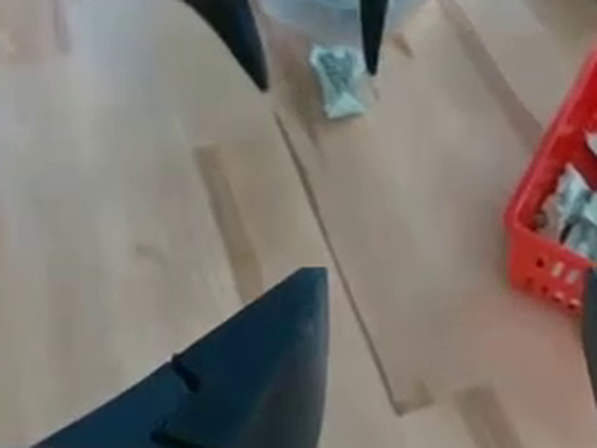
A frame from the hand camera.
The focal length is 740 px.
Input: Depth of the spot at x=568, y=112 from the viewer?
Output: It's 32.2 centimeters away.
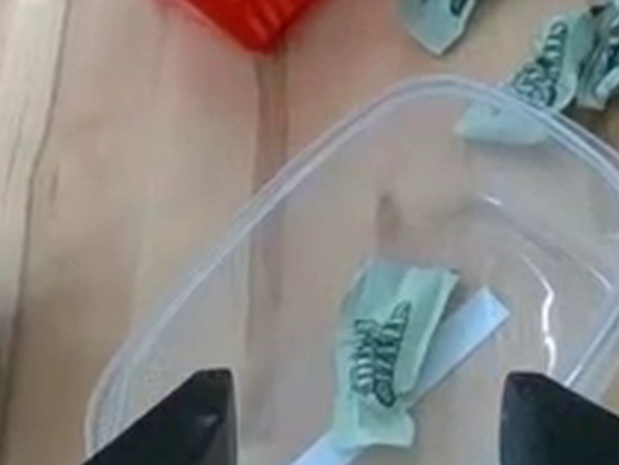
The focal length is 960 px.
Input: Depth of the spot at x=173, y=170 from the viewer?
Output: It's 34.6 centimeters away.
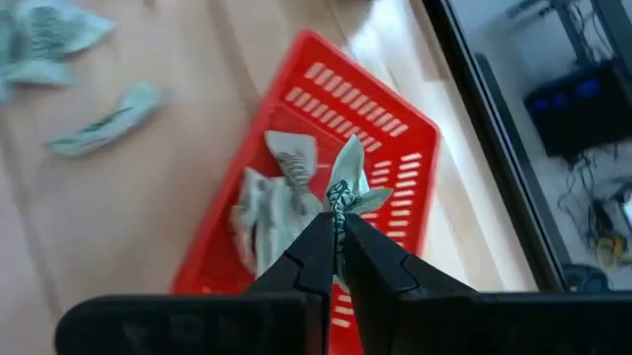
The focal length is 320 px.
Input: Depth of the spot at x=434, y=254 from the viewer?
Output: It's 26.1 centimeters away.
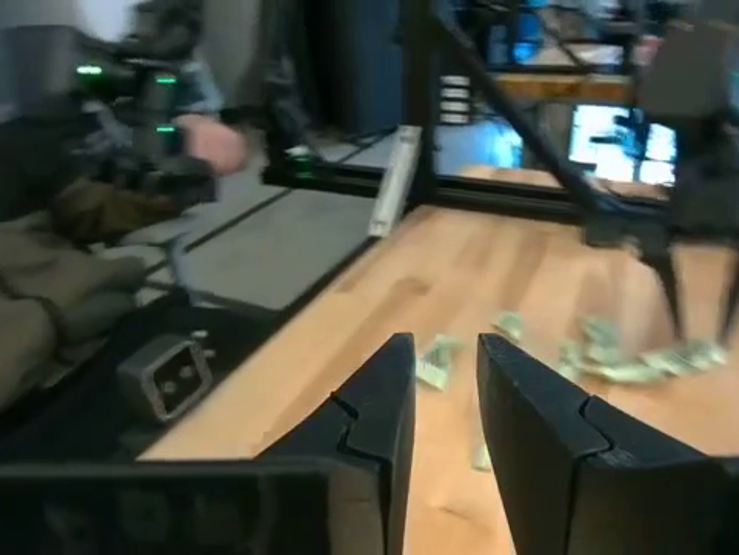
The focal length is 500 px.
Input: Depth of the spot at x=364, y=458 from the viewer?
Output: It's 5.9 centimeters away.
